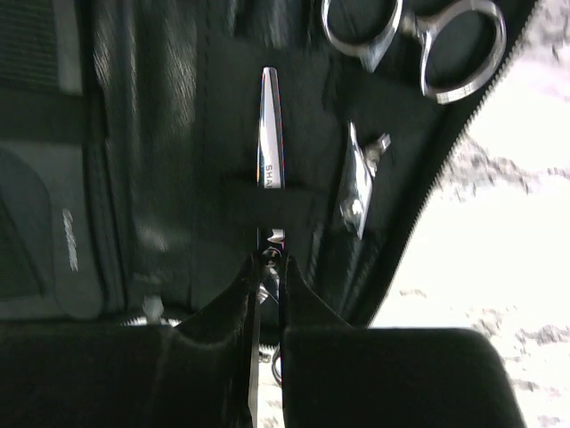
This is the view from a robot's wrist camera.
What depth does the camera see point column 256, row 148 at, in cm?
12.6cm.
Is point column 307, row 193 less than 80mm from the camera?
Nope.
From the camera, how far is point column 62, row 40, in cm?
Its depth is about 10.4cm.
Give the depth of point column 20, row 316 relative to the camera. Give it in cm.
Estimated at 16.2cm.
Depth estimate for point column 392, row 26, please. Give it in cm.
10.1cm.
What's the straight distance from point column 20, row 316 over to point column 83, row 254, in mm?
Around 52mm, point to point.
